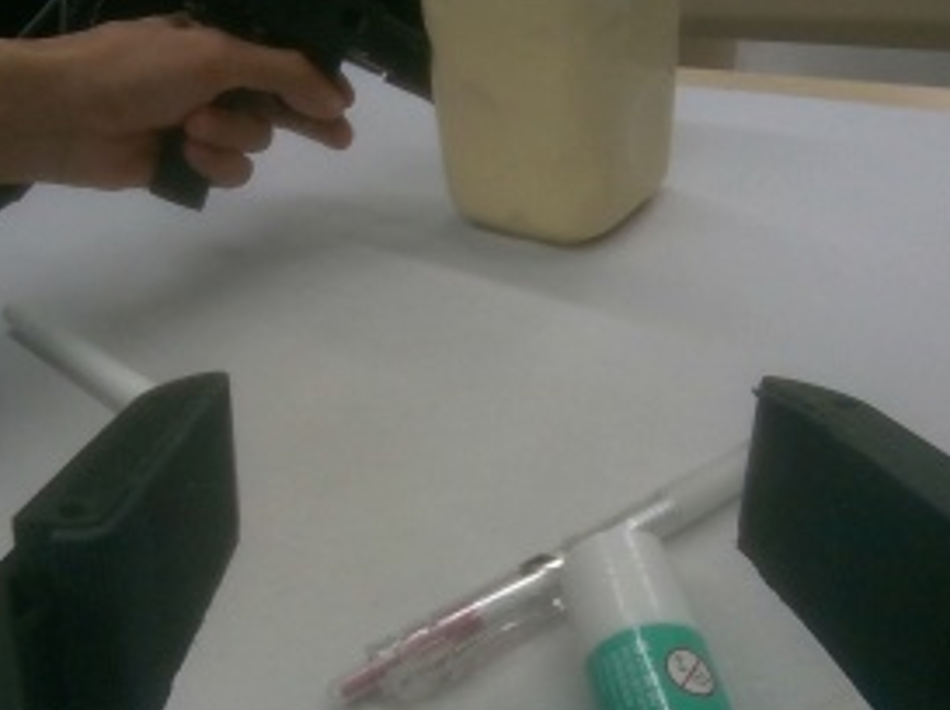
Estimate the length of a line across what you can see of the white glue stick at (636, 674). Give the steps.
Physical size ≈ 2.2 cm
Endpoints: (597, 690), (704, 648)
Size in pixels = √((704 − 597)² + (690 − 648)²) = 115 px
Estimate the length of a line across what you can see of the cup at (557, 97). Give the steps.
Physical size ≈ 9.6 cm
Endpoints: (436, 97), (673, 97)
Size in pixels = 673 − 436 = 237 px
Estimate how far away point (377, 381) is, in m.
0.27
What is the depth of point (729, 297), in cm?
27.9
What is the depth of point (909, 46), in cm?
146.5
